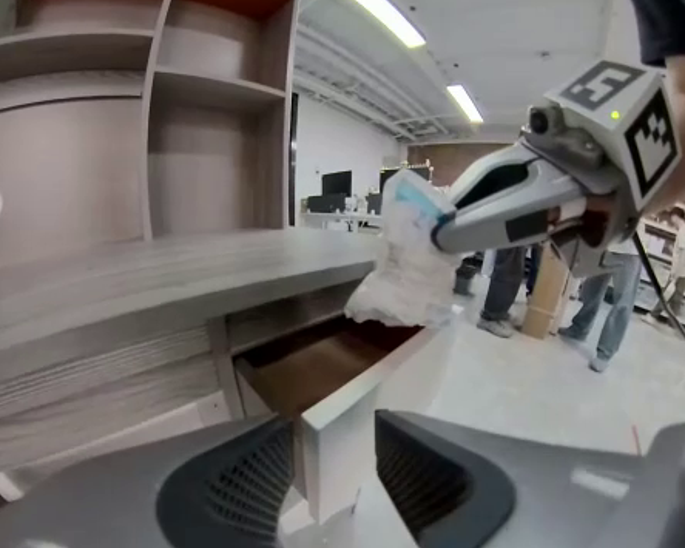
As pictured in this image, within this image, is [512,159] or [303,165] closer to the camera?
[512,159]

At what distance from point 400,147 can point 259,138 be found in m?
5.618

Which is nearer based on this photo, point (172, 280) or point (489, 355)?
point (172, 280)

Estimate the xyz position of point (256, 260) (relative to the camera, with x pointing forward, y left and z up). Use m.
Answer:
(0.157, 0.060, 0.010)

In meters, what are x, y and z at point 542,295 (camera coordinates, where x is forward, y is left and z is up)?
(1.462, -1.521, -0.126)

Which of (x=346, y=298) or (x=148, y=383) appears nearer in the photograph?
(x=148, y=383)

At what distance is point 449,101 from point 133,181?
4.627m

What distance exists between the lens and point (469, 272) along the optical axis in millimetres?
2434

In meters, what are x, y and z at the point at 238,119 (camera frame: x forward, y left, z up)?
(0.466, 0.234, 0.363)

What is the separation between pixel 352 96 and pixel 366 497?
4.764 meters

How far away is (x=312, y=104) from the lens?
347.3cm

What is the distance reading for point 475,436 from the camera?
0.214 ft

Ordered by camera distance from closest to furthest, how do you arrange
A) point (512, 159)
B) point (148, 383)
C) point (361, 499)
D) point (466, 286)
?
point (148, 383) < point (512, 159) < point (361, 499) < point (466, 286)

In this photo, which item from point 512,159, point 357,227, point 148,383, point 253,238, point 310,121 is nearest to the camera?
point 148,383

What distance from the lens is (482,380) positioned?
1066 millimetres

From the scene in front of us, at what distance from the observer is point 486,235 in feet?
0.468

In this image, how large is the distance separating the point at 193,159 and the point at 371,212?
2519 mm

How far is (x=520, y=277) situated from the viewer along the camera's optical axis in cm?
151.0

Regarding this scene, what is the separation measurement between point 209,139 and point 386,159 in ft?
16.500

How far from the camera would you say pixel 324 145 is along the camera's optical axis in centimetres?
383.5

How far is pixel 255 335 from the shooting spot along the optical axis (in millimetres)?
153

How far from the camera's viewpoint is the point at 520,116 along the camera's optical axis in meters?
3.148

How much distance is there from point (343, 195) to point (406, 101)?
2.221 meters
